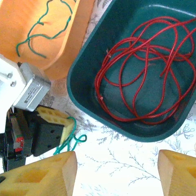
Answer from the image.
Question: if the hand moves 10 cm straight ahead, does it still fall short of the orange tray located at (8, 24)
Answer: yes

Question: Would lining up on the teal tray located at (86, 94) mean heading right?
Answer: no

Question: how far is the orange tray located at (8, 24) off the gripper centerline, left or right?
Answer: I need to move sideways to line up with the orange tray located at (8, 24), and the move is 20.7 cm to the left.

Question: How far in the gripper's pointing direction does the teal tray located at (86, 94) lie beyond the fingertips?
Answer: The forward distance from the fingertips along the gripper's axis to the teal tray located at (86, 94) is 16.5 cm.

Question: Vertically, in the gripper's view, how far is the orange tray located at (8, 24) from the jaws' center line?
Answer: In the end effector frame, the vertical misalignment between the approach axis and the orange tray located at (8, 24) is 7.1 cm up.

